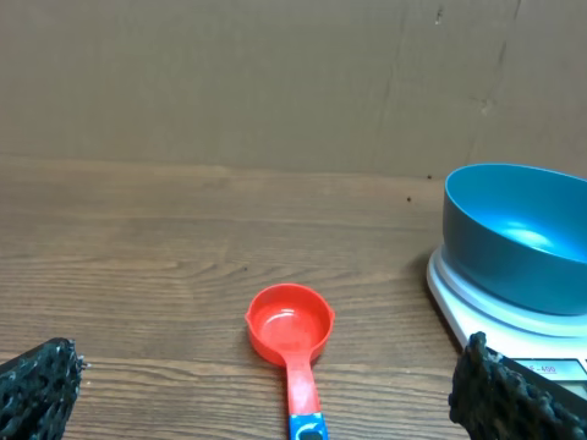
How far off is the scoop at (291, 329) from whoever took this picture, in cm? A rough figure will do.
Around 32 cm.
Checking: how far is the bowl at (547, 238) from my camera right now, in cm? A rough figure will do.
Around 40 cm.
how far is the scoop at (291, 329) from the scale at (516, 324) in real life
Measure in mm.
Around 173 mm.
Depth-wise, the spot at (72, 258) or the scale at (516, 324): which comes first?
The scale at (516, 324).
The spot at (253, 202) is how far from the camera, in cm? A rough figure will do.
Around 52 cm.
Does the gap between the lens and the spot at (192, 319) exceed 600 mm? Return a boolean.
False
